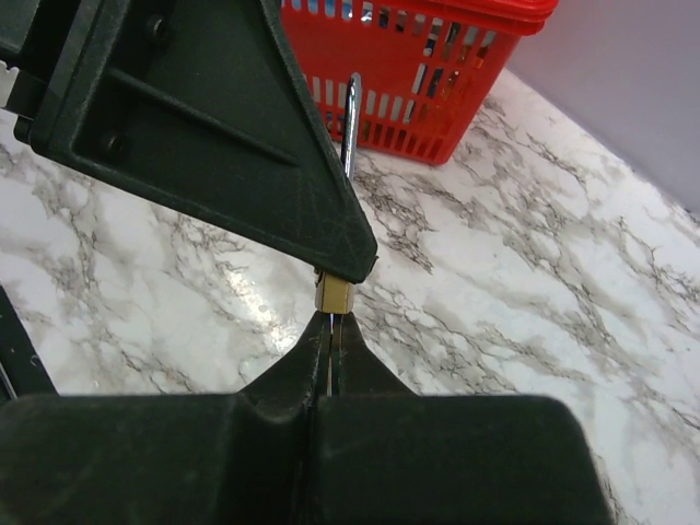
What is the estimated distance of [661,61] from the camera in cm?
49.1

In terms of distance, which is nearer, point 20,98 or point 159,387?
point 20,98

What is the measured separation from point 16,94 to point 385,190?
1.515ft

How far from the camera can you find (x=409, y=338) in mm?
453

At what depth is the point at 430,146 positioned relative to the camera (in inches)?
20.16

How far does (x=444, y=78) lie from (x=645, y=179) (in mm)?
347

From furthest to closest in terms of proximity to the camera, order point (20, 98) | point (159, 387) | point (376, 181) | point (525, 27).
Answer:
1. point (376, 181)
2. point (159, 387)
3. point (525, 27)
4. point (20, 98)

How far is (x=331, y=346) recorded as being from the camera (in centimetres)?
11.3

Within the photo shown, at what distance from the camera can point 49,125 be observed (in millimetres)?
94

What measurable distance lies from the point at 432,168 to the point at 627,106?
0.868 ft

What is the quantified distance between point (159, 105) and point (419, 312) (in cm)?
39.1

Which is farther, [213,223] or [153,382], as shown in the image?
[153,382]

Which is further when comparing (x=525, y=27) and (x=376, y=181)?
(x=376, y=181)

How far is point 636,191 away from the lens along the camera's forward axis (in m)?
0.557

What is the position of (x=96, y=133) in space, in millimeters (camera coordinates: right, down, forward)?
(-59, -30, 99)

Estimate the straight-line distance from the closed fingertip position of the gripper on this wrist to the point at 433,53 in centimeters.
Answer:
33.2

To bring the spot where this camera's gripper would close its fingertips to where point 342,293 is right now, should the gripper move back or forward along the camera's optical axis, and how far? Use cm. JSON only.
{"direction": "back", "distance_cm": 2.1}

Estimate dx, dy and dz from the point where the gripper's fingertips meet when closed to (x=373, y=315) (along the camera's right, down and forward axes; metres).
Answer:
(0.028, 0.035, 0.313)

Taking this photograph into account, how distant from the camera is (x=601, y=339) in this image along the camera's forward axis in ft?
1.521

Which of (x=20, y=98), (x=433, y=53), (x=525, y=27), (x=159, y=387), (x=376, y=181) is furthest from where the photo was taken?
(x=376, y=181)

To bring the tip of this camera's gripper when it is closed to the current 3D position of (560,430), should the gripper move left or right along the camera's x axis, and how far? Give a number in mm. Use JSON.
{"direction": "right", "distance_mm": 22}

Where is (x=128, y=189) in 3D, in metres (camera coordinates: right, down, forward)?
(-0.054, -0.018, 0.102)

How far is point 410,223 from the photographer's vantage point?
0.516 metres

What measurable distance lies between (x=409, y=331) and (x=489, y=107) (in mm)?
358

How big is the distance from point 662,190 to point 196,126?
639 millimetres

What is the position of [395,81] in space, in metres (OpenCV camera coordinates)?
(0.043, -0.186, 0.434)

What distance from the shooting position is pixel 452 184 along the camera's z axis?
545 millimetres
